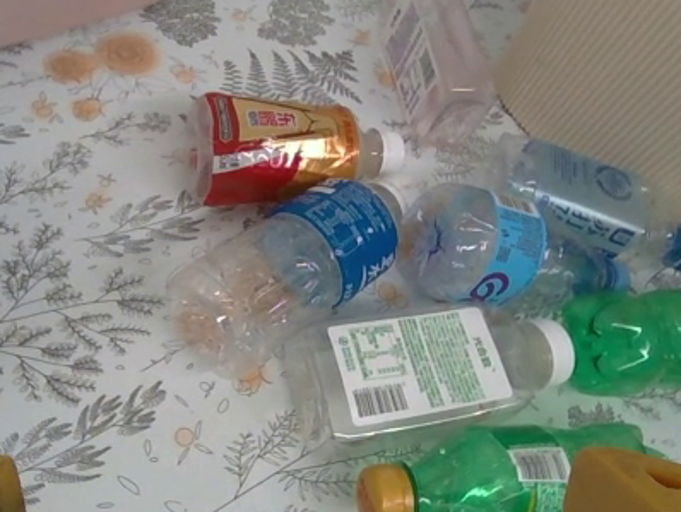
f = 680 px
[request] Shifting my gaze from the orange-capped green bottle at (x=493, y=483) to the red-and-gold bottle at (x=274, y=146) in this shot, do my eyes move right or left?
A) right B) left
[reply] B) left
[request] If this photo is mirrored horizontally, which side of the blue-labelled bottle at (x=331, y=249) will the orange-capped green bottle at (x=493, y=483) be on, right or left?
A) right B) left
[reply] B) left
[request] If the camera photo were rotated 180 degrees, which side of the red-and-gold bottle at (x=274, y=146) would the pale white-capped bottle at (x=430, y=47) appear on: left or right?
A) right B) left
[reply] B) left
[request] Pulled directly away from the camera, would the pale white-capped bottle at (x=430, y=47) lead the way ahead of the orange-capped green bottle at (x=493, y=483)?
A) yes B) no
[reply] A) yes
